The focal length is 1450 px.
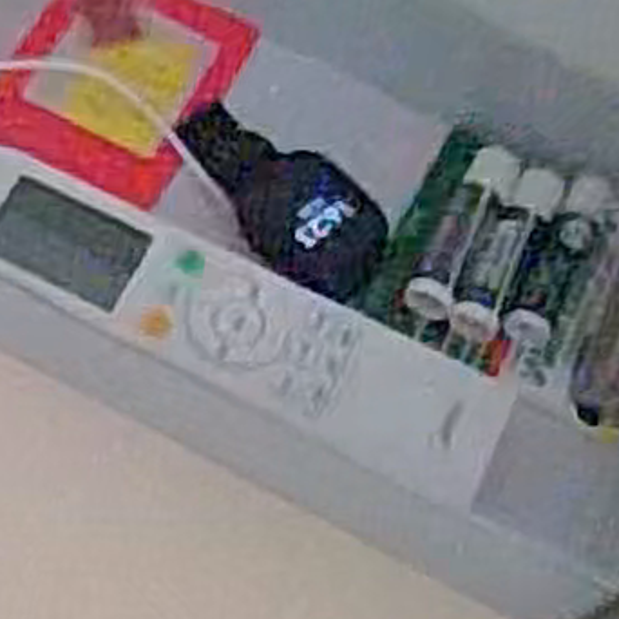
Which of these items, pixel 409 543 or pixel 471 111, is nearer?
pixel 409 543

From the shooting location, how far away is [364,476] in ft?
1.477

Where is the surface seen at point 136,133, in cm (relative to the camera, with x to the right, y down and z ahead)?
(-5.9, -6.1, 49.6)

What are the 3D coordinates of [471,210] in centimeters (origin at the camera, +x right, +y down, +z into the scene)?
(5.4, -3.3, 49.8)

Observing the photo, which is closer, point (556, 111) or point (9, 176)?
point (9, 176)

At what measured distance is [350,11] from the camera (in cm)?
50.3

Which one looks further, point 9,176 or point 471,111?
point 471,111

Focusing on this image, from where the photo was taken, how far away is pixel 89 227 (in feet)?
1.488

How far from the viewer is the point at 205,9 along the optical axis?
1.668ft

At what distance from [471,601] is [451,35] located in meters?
0.190

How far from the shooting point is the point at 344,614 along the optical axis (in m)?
0.449

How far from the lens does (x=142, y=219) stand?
0.459m

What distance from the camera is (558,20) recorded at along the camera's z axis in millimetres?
489

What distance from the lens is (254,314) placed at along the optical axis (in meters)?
0.452

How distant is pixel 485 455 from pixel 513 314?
0.179ft

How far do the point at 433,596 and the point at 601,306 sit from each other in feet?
0.394

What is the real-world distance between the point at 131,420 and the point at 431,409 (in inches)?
3.68

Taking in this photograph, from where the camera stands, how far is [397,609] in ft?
1.468

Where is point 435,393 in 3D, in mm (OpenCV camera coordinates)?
(39, 26, 456)

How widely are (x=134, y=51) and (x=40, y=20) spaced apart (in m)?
0.034

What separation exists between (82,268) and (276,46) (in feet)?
0.395
